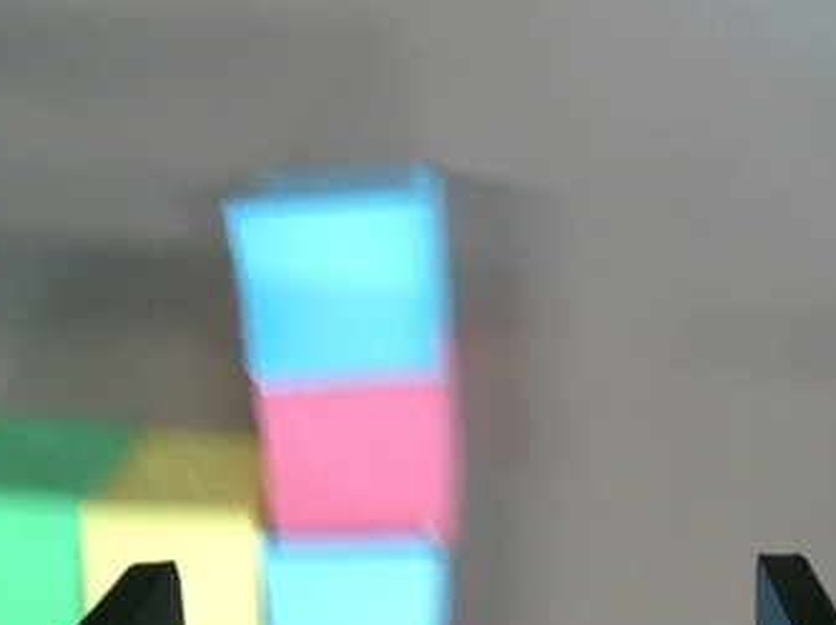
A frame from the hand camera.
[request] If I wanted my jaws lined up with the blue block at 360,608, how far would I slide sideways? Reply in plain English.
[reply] The left/right displacement of the blue block at 360,608 relative to the tool tip is 0.048 m left.
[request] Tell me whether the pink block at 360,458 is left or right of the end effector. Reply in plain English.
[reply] In this image, the pink block at 360,458 sits on the gripper's left.
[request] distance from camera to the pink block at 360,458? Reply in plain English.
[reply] From the viewpoint of this photo, the pink block at 360,458 is 0.322 m away.
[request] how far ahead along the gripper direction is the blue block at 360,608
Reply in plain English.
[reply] For the fingertips to be even with the blue block at 360,608, the arm must advance 0.160 m.
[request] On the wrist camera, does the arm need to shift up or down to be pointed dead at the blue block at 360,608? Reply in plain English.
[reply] To point right at the blue block at 360,608, the image-frame shift for the gripper is down.
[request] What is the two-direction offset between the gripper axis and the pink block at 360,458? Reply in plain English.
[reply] The alignment correction needed for the pink block at 360,458 in gripper coordinates is 0.046 m left and 0.037 m down.
